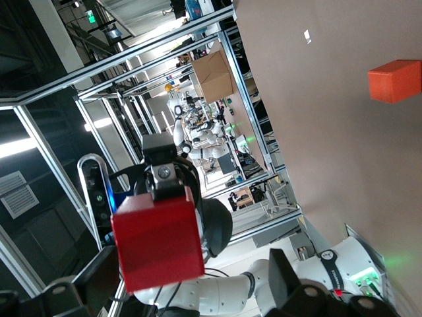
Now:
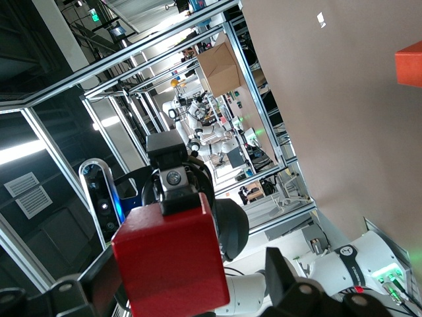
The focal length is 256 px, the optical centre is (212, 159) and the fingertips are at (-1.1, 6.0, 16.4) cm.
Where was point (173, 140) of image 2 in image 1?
[165, 141]
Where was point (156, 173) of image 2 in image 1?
[148, 170]
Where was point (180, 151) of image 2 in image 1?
[171, 150]
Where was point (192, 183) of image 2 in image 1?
[180, 178]
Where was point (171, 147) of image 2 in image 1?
[163, 146]
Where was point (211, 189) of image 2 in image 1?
[198, 187]
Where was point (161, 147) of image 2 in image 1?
[155, 146]
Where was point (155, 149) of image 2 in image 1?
[149, 147]
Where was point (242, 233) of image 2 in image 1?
[226, 230]
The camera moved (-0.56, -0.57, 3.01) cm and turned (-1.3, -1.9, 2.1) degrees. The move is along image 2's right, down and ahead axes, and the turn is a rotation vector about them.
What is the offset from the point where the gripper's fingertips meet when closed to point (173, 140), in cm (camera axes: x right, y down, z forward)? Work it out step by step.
Same point in image 1: (165, 141)
Lens distortion: small
Corrected for the turn = (165, 141) rotated by (1.3, 1.9, -2.1) degrees = (173, 137)
Shift in y = 137 - 140 = -3 px, too small to triangulate
Depth by eye ~ 19.1 cm
Right of the camera = (x - centre x) * depth / focal length = (173 - 212) * 19.1 / 256 = -2.9 cm
Down from the camera = (y - centre y) * depth / focal length = (140 - 159) * 19.1 / 256 = -1.4 cm
Offset = (right, down, depth) - fingertips = (-2.9, -1.4, 19.1) - (-1.1, 6.0, 16.4) = (-1.8, -7.4, 2.7) cm
If I closed now, would that point be between the fingertips? no
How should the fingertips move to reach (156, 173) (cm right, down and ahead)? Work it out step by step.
Same point in image 1: (148, 170)
Lens distortion: small
Corrected for the turn = (148, 170) rotated by (1.3, 1.9, -2.1) degrees = (157, 166)
Shift in y = 166 - 173 = -7 px, too small to triangulate
Depth by eye ~ 21.9 cm
Right of the camera = (x - centre x) * depth / focal length = (156 - 212) * 21.9 / 256 = -4.8 cm
Down from the camera = (y - centre y) * depth / focal length = (173 - 159) * 21.9 / 256 = 1.2 cm
Offset = (right, down, depth) - fingertips = (-4.8, 1.2, 21.9) - (-1.1, 6.0, 16.4) = (-3.7, -4.8, 5.5) cm
If I closed now, would that point be between the fingertips? no
